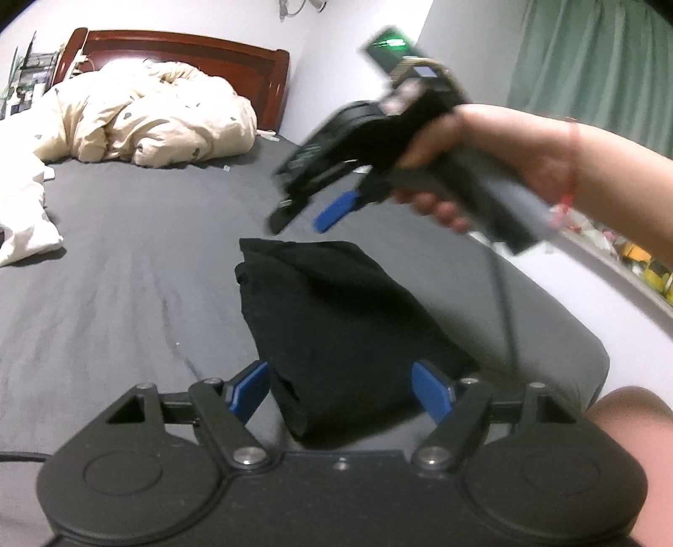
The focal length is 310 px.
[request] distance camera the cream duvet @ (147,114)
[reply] That's 0.514 meters.
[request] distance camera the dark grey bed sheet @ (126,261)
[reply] That's 0.262 meters.
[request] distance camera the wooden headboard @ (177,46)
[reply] That's 1.210 meters.
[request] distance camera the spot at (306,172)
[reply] That's 0.200 meters.
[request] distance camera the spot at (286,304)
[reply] That's 0.267 meters.
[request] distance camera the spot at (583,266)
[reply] That's 0.539 meters.
